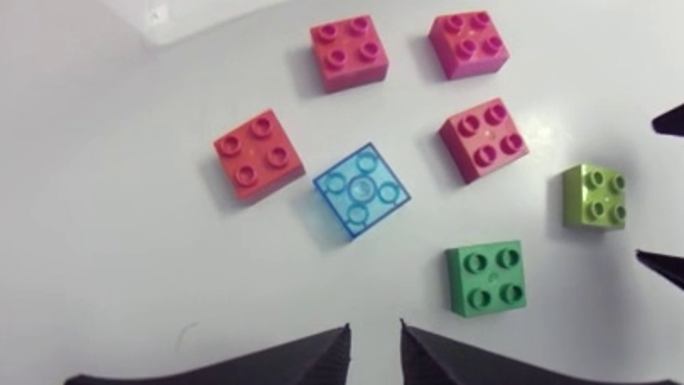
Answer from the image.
the translucent blue brick @ (362, 188), width
Answer:
The span of the translucent blue brick @ (362, 188) from edge to edge is 31 mm.
How far back from the lens is the translucent blue brick @ (362, 188)?
Answer:
The picture puts the translucent blue brick @ (362, 188) at a depth of 166 mm.
